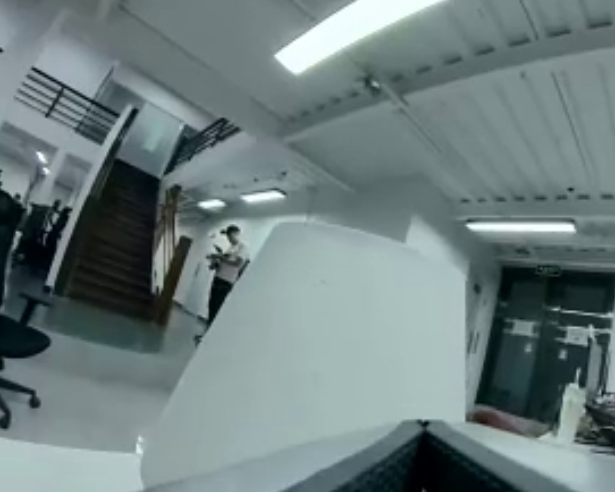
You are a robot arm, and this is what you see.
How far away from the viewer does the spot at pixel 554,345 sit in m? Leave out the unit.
3.59
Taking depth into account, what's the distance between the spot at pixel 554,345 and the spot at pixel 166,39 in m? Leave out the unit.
5.57
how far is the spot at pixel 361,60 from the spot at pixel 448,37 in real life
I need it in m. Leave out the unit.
0.70
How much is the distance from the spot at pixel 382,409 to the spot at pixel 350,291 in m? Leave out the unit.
0.06
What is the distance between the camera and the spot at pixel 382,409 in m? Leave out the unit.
0.16
